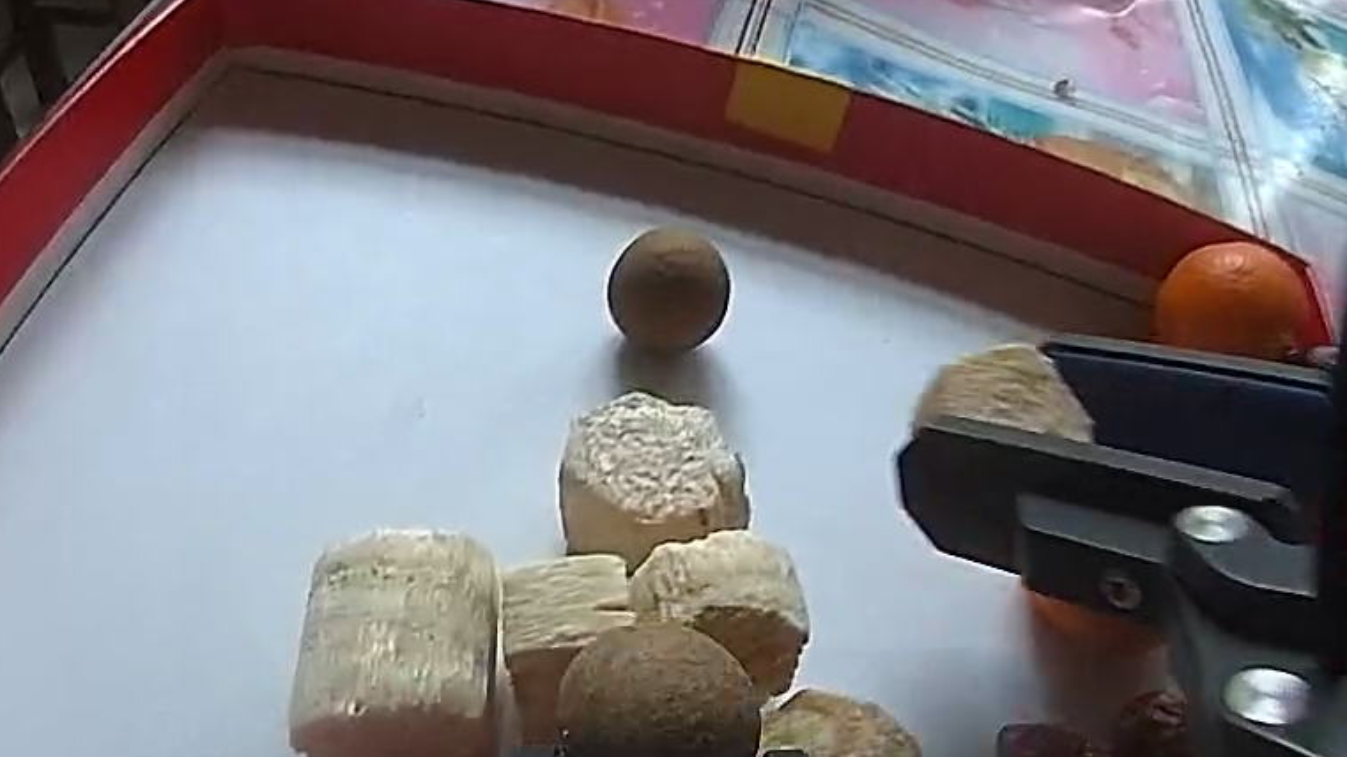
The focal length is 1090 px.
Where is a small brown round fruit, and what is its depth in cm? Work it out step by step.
Position in the image: (662, 711)
Endpoints: (558, 719), (758, 719)
Apparent span = 758 - 558 = 200 px
Real span ≈ 2.2 cm
Distance = focal length * real span / apparent span = 1090 * 2.2 / 200 = 12.0 cm
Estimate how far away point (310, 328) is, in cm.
19.0
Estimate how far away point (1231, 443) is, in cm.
13.3
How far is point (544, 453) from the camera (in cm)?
18.1
